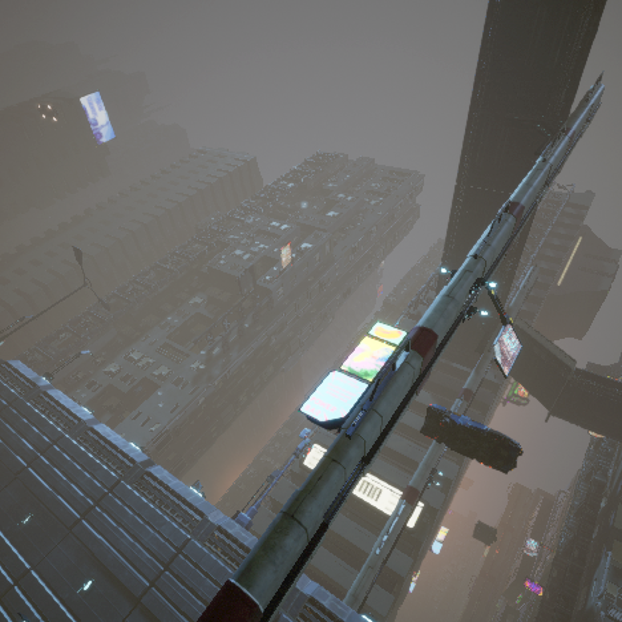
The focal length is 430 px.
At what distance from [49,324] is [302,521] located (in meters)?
74.6

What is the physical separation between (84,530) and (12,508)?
533cm

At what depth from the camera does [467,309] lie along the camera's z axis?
51.7 feet

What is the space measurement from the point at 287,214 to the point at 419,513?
56750 millimetres

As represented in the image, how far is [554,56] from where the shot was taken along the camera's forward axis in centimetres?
2671

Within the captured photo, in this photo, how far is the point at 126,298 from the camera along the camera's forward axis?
57000 mm

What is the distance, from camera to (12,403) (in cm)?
2869

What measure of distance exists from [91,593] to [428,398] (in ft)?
105

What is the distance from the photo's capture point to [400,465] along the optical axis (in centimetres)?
3742

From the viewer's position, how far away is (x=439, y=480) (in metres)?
35.9

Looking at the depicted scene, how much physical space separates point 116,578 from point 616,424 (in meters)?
36.7

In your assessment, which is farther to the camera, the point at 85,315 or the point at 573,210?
the point at 573,210

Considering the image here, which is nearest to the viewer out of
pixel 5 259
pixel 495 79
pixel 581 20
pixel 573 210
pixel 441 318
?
pixel 441 318

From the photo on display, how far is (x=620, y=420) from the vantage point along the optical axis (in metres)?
33.8

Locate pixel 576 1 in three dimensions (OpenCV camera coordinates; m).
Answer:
(13.72, -15.97, 25.05)

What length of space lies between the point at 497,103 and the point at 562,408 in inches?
944

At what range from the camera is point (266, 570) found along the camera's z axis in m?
8.33

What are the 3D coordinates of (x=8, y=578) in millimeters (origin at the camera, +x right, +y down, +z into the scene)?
(-15654, 13853, 19678)

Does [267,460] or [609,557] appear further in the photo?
[267,460]

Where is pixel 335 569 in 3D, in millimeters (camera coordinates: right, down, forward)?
(1768, 19082, 29813)

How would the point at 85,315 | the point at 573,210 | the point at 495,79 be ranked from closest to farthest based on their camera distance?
the point at 495,79
the point at 85,315
the point at 573,210

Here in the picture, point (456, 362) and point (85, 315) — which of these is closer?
point (456, 362)

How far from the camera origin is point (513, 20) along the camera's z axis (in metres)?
26.8
